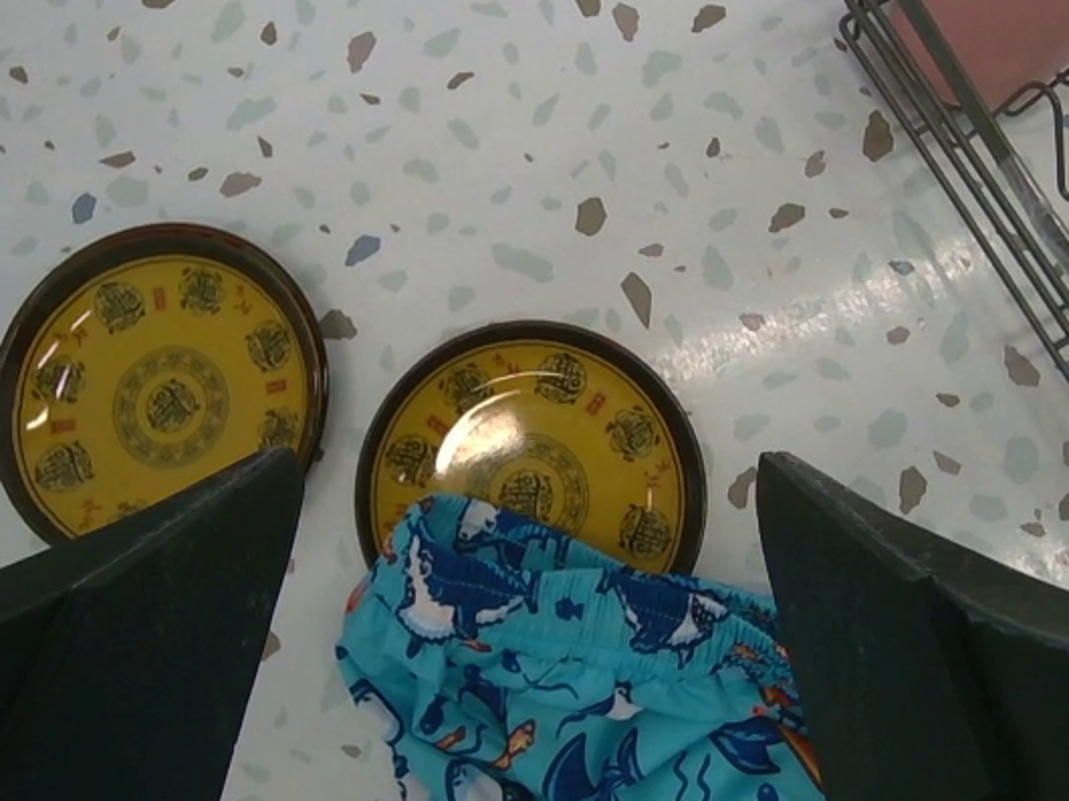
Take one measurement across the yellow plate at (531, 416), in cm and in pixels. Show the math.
Physical size ≈ 14.5 cm
Edges: (365, 438), (698, 450)
Apparent size = √((698 - 365)² + (450 - 438)²) = 333 px
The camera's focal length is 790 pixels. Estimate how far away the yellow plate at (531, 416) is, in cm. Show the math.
Depth = focal length × physical size / apparent size = 790 × 14.5 / 333 = 34.4 cm
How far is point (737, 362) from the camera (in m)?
0.36
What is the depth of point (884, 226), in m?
0.36
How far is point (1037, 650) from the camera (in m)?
0.06
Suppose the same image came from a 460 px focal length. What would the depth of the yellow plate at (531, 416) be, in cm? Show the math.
Depth = focal length × physical size / apparent size = 460 × 14.5 / 333 = 20.0 cm
